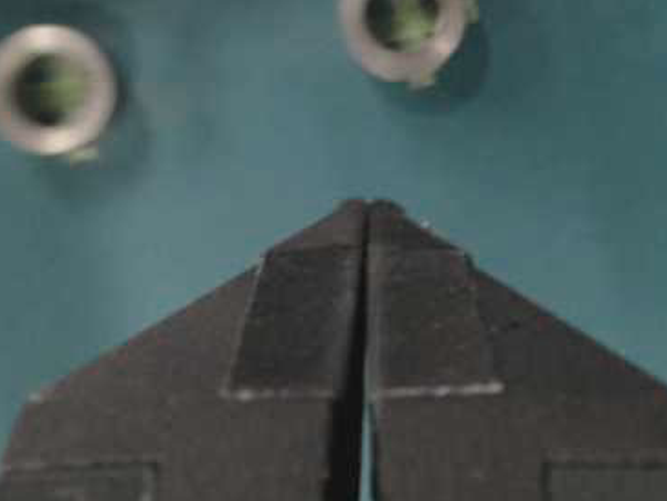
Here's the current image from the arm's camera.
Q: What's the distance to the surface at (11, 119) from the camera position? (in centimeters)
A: Approximately 23.5 cm
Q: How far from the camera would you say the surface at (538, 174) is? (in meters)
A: Approximately 0.240 m
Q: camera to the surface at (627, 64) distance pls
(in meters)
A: Approximately 0.238 m
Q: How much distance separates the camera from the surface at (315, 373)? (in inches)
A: Approximately 3.9 in
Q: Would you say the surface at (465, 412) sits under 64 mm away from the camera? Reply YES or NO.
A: NO
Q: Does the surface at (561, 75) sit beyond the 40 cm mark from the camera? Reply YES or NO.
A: NO
